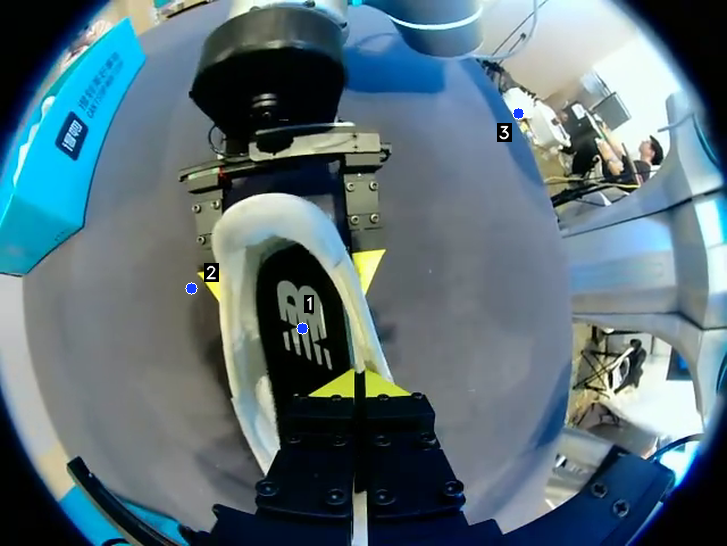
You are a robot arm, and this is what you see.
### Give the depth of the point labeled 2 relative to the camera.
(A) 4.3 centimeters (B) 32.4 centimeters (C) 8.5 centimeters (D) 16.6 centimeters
(D)

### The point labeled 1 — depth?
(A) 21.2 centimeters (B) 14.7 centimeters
(B)

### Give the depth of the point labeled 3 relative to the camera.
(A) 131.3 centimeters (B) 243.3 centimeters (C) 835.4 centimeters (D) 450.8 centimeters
(A)

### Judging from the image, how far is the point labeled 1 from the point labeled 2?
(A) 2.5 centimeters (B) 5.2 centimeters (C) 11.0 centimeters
(C)

